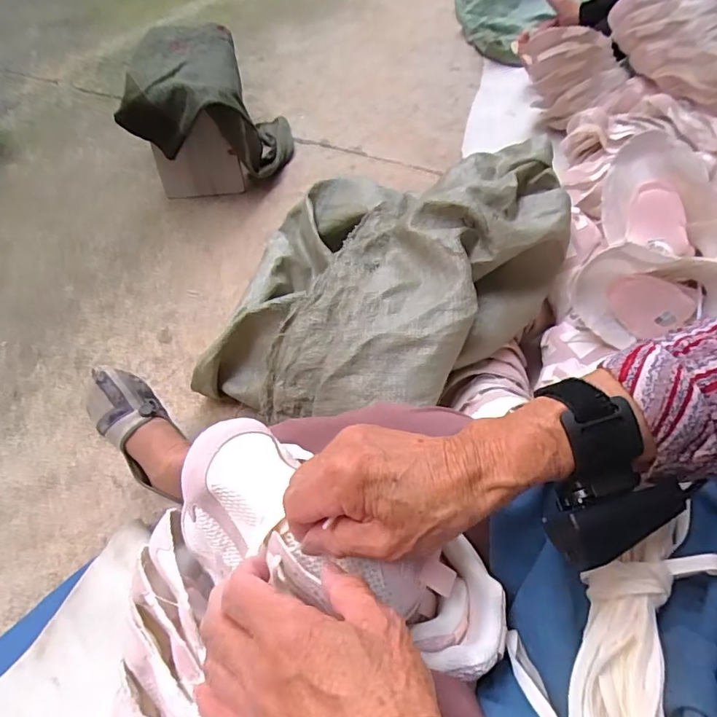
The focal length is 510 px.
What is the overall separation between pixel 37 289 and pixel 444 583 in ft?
3.50

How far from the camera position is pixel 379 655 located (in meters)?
0.21

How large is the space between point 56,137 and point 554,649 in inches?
68.68

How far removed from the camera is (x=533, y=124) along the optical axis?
1.38 m

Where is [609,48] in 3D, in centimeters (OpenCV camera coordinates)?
(59.4, -73.3, 119.5)

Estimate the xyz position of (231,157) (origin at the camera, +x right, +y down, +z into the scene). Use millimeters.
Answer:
(-289, -458, 1149)

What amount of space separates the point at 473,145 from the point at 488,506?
123.2cm

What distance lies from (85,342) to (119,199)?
497 millimetres

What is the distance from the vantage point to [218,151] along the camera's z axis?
1128mm

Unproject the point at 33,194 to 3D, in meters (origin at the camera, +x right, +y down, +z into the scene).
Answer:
(-0.825, -0.417, 1.284)

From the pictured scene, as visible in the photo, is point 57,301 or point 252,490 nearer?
point 252,490

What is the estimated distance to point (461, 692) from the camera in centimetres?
28.6

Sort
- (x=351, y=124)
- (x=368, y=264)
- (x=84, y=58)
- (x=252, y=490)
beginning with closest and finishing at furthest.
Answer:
(x=252, y=490) → (x=368, y=264) → (x=351, y=124) → (x=84, y=58)

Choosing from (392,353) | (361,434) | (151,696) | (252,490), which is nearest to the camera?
(361,434)

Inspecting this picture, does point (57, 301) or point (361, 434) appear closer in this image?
point (361, 434)

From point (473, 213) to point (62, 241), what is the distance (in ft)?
3.14

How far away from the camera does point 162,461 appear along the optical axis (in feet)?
2.09

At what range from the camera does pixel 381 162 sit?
1303mm

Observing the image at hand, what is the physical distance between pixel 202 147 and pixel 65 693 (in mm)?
1000

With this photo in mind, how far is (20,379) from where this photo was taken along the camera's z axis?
34.74 inches

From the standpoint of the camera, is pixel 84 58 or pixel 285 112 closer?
pixel 285 112

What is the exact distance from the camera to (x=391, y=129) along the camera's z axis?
1.43 m

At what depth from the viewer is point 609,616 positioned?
0.29 meters
